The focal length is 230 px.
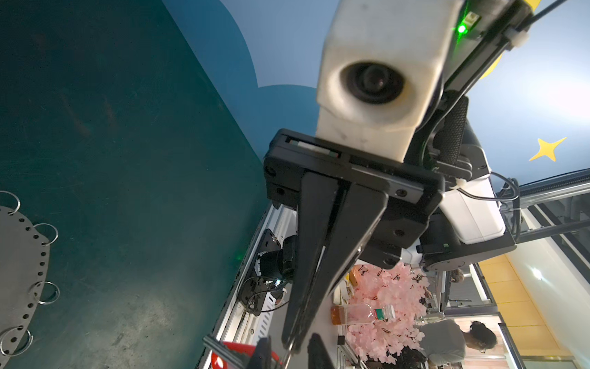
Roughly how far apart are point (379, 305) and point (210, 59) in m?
0.941

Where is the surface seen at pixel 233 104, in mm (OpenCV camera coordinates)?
(-168, -193, 644)

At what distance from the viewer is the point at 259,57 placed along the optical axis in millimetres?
587

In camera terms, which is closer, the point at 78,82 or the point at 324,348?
the point at 324,348

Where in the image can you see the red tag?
(226, 368)

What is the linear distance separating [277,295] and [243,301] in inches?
4.76

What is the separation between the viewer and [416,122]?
0.255 feet

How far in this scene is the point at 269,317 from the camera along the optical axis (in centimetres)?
48.7

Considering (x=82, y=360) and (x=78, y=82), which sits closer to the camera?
(x=82, y=360)

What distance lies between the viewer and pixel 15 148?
0.796 ft

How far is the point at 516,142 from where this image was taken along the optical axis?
1.918ft

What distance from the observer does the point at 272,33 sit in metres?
0.560

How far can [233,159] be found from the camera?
561 mm

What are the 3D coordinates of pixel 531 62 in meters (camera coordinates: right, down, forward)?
(0.466, -0.221, 0.503)

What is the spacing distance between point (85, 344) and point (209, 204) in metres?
0.261

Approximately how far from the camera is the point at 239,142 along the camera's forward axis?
60.8 cm

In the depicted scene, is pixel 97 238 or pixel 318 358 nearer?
pixel 318 358

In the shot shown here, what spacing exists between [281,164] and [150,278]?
0.295m
